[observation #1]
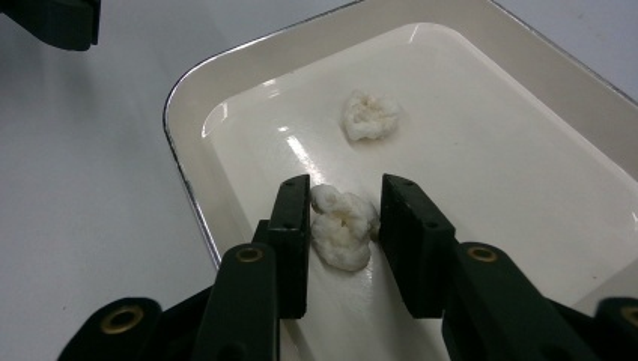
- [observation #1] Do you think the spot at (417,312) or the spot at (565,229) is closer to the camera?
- The spot at (417,312).
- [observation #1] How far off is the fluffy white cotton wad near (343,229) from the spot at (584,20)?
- 17.7 centimeters.
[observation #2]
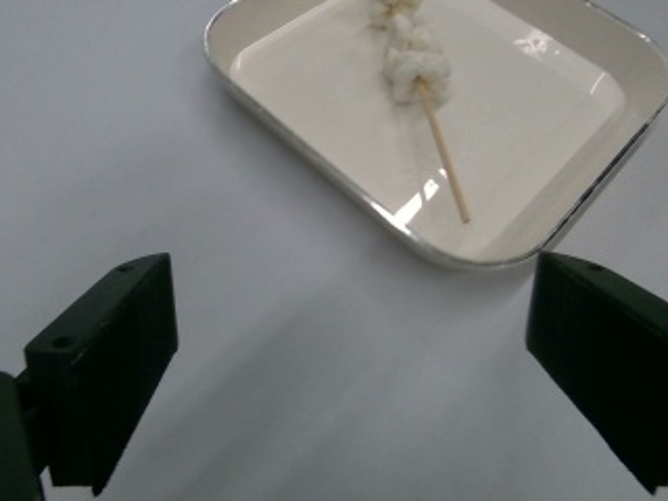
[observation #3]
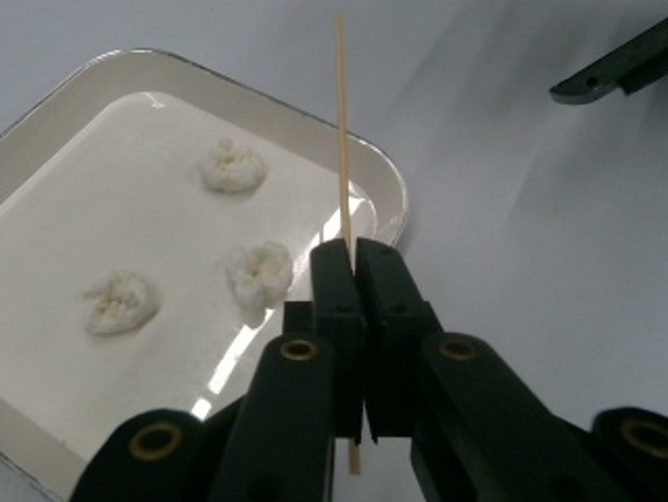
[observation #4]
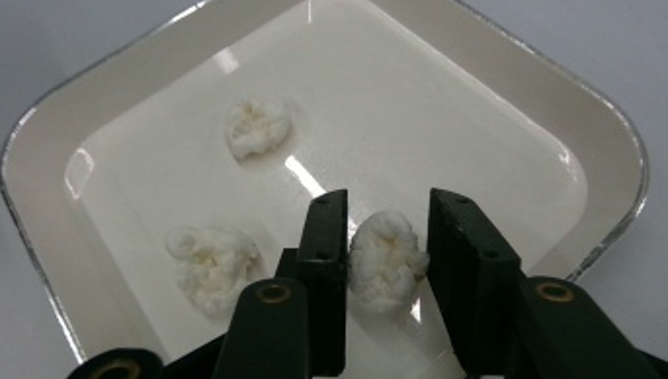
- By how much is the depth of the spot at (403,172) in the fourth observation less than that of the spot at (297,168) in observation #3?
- 5.6 centimeters.
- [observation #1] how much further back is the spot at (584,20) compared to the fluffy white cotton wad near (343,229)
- 7.5 centimeters.
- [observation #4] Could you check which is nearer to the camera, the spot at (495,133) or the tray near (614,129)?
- The tray near (614,129).
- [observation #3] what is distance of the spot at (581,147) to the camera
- 20.7 centimeters.
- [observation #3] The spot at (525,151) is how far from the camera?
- 20.4 centimeters.
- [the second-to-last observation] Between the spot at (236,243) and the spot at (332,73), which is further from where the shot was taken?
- The spot at (332,73).
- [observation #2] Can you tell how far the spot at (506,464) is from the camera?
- 13.2 centimeters.
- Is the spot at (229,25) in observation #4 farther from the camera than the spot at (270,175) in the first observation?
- Yes.
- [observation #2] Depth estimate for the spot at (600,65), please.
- 21.2 centimeters.
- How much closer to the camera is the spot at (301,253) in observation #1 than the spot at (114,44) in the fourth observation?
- 11.0 centimeters.
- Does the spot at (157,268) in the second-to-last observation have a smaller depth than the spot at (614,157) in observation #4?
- No.
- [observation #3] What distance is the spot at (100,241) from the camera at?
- 16.6 centimeters.
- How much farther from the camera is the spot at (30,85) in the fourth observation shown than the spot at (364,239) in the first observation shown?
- 8.5 centimeters.
